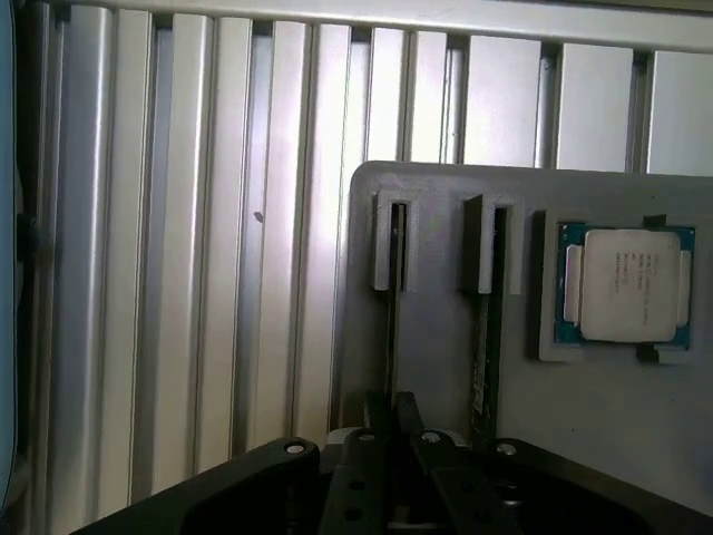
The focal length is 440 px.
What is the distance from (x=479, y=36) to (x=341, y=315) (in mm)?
129

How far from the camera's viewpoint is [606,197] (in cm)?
17.7

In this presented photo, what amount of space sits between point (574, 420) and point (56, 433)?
0.212 meters

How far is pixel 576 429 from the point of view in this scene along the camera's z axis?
0.179 m

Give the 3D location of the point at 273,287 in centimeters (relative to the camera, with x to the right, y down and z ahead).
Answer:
(-3.4, 0.6, 18.1)

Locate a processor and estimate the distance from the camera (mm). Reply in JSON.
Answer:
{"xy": [627, 284], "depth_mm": 165}

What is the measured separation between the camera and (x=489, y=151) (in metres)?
0.181

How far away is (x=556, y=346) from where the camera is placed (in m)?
0.168

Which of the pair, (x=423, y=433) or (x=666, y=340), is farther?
(x=666, y=340)

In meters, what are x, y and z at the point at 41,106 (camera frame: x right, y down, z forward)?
(-0.126, -0.067, 0.174)

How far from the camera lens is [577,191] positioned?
0.176 metres

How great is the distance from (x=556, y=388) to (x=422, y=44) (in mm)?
152

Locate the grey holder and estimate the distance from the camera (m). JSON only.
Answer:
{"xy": [435, 280], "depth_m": 0.175}

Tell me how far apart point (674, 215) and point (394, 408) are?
0.132 m

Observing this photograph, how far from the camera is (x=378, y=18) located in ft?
0.585

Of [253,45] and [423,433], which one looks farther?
[253,45]

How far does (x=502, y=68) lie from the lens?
181 millimetres

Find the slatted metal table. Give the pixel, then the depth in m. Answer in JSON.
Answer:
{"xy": [224, 280], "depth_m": 0.180}

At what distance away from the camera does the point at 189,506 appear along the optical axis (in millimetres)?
78

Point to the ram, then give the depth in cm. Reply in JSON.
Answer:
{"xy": [391, 333], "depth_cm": 17.1}
